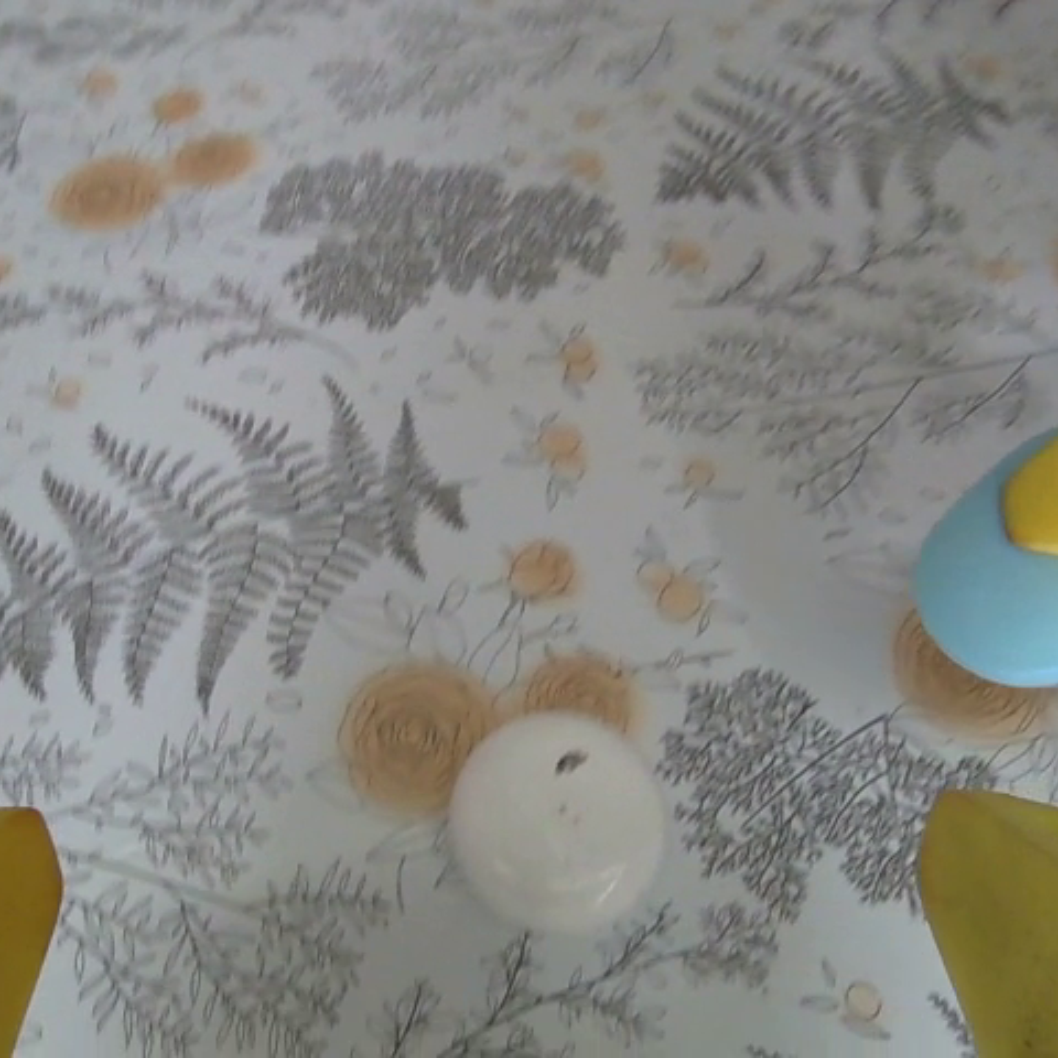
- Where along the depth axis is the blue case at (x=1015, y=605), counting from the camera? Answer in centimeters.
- Approx. 18 centimeters
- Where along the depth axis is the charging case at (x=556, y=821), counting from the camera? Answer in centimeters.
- Approx. 19 centimeters
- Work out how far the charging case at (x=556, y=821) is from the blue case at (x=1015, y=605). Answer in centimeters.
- Approx. 11 centimeters
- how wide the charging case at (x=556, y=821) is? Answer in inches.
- Approx. 2 inches
